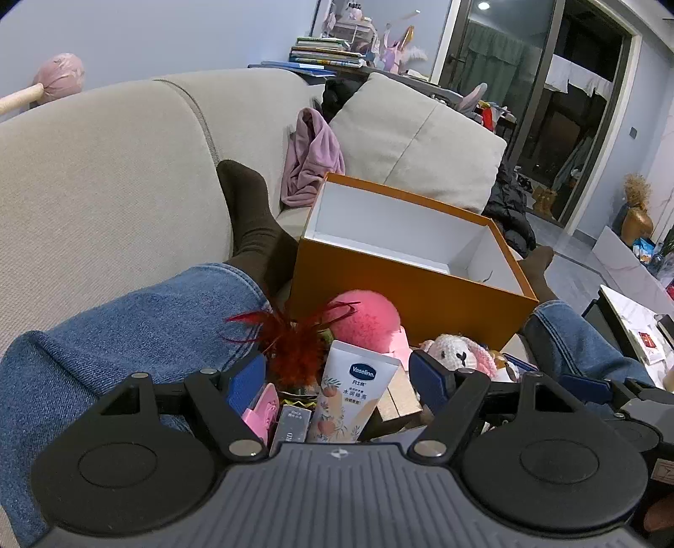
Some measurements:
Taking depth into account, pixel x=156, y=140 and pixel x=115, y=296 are 17.2 centimetres apart.
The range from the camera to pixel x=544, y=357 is 37.5 centimetres.
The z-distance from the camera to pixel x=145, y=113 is 26.0 centimetres.
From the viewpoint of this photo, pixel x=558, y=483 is 3.8 centimetres away.
